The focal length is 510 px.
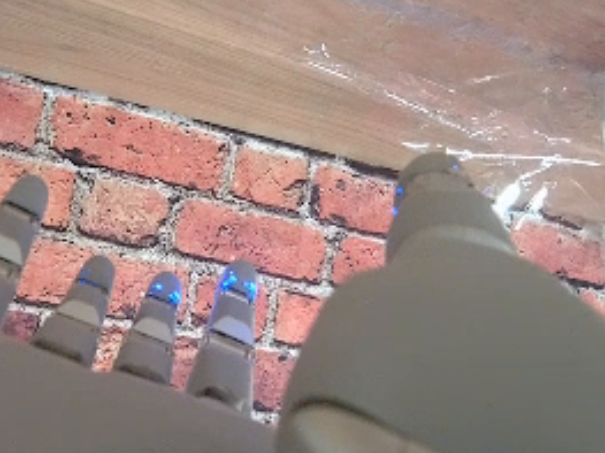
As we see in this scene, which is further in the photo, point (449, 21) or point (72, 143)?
point (72, 143)

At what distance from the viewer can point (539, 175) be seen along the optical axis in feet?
2.092

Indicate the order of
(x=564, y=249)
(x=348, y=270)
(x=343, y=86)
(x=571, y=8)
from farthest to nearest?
1. (x=564, y=249)
2. (x=348, y=270)
3. (x=343, y=86)
4. (x=571, y=8)

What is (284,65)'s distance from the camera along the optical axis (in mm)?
417

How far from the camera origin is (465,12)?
1.121 feet

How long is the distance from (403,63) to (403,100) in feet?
0.218

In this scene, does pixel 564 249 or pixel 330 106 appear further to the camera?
pixel 564 249

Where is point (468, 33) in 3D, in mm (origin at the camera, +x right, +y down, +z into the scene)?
(98, -112, 362)

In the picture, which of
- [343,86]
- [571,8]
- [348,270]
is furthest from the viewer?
[348,270]

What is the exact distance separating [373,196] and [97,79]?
1.142 ft

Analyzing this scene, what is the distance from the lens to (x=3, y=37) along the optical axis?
15.41 inches

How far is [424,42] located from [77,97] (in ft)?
1.073

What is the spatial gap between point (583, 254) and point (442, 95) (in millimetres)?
469

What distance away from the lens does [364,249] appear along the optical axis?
64.3 centimetres

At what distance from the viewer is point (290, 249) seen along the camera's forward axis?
1.955 ft

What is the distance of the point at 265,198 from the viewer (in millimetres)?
584

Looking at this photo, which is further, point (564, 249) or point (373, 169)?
point (564, 249)

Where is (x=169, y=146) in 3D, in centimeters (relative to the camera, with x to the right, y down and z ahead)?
(-14.5, -8.0, 53.3)

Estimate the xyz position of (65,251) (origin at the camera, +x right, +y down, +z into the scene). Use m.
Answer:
(-0.238, 0.023, 0.475)

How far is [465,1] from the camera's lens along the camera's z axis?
330 millimetres

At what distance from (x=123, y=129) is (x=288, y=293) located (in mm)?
249

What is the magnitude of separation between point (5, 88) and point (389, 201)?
0.451 metres

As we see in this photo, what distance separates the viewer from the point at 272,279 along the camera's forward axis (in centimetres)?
58.2
